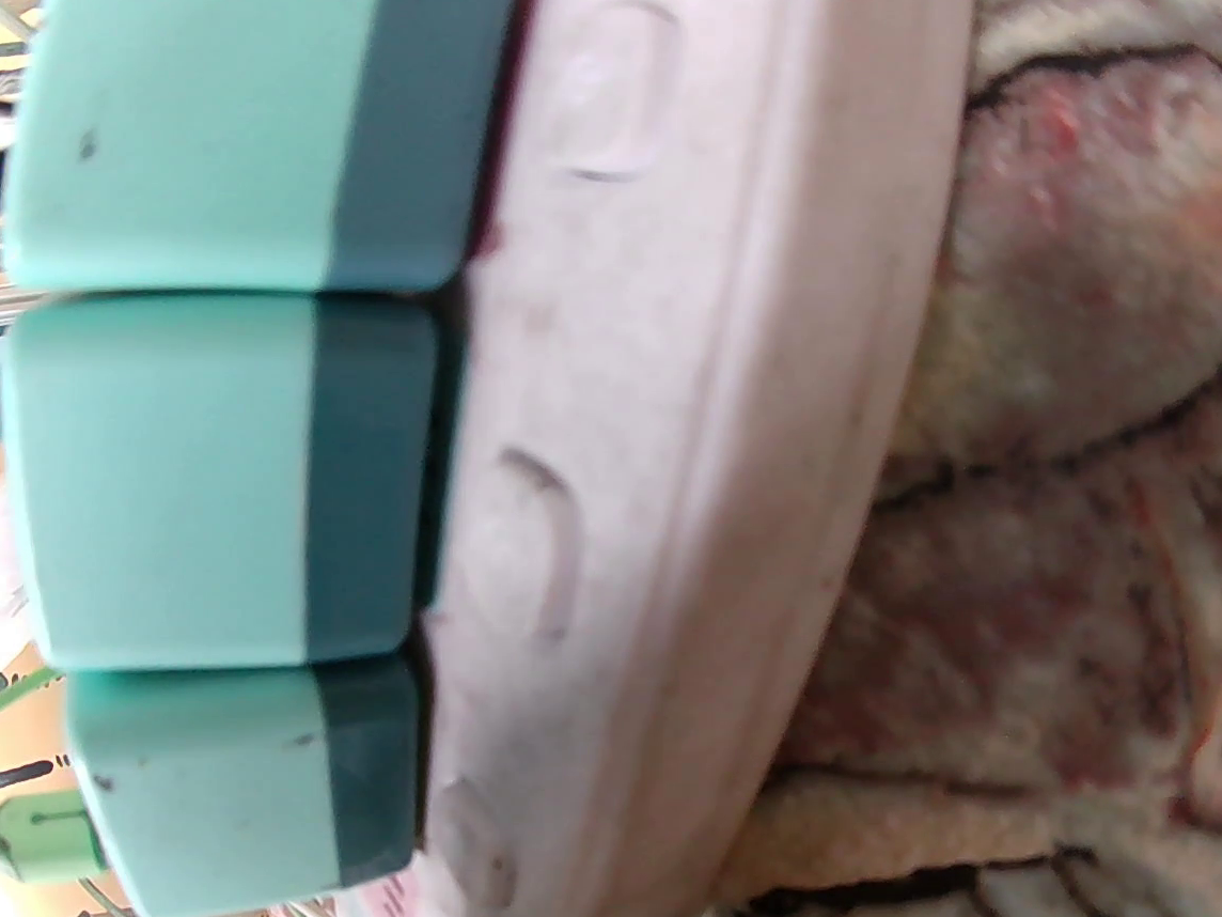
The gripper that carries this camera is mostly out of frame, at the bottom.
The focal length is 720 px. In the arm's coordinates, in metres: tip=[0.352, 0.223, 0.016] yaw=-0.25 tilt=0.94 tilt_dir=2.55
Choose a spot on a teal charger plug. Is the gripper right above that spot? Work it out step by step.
Teal charger plug: pixel (217, 459)
Going straight down, the gripper lands at: (598, 904)
Error right in the picture ≈ -0.010 m
Error up in the picture ≈ 0.063 m
Picture right, in the arm's axes = (cos(yaw), sin(yaw)) = (cos(-0.25), sin(-0.25)) = (0.969, -0.247)
Picture up, in the arm's axes = (-sin(yaw), cos(yaw)) = (0.247, 0.969)
Move = error right × picture right + error up × picture up = -0.010 × (0.969, -0.247) + 0.063 × (0.247, 0.969) = (0.006, 0.064) m
Goal = tip + move = (0.352, 0.223) + (0.006, 0.064) = (0.358, 0.287) m
Length of the move = √(0.006² + 0.064²) = 0.064 m
Lined up (within 0.02 m)? 0.064 ≥ 0.02, so no
